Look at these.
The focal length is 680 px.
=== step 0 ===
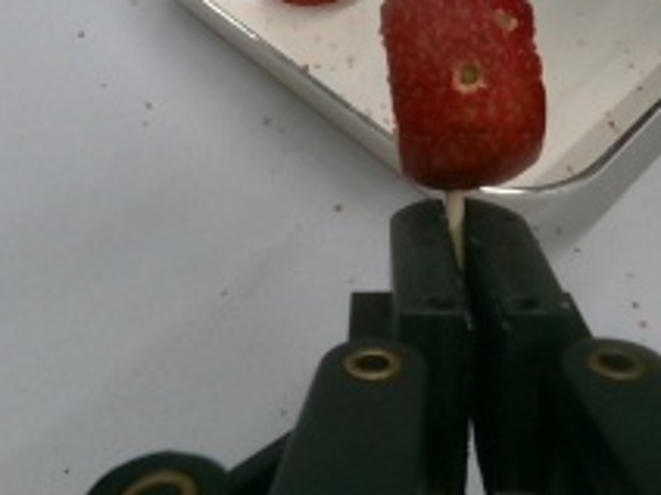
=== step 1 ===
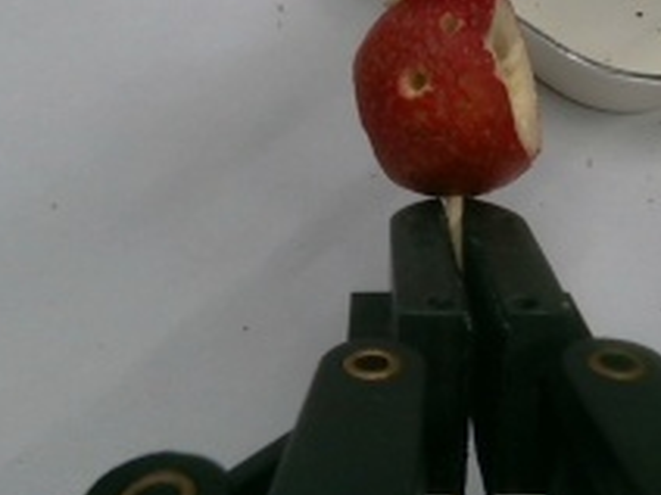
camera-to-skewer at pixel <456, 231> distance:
0.089 m.
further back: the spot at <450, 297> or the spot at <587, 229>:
The spot at <587, 229>.
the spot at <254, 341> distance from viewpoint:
0.132 m.
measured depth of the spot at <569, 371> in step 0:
0.065 m.
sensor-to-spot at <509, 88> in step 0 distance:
0.073 m.
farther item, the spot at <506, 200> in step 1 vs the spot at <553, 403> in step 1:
The spot at <506, 200> in step 1.
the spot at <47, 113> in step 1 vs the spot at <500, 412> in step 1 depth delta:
0.089 m.
